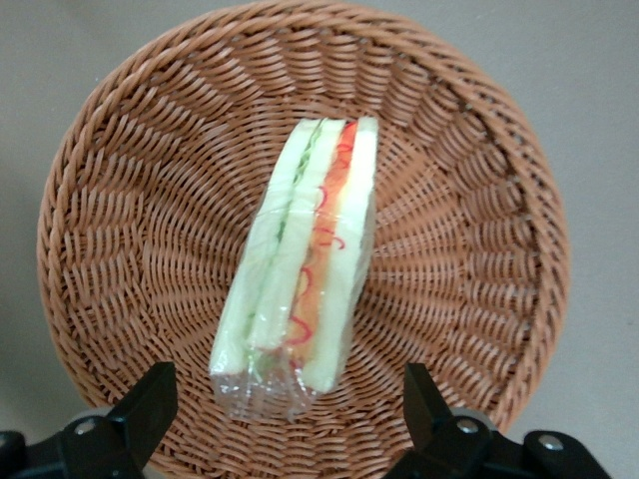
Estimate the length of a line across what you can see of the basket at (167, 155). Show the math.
True span ≈ 29.0 cm
Edges: (38, 239), (566, 239)
Span in the image = 566 − 38 = 528 px
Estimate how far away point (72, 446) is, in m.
0.10
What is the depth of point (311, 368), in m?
0.14
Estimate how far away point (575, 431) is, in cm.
27.8
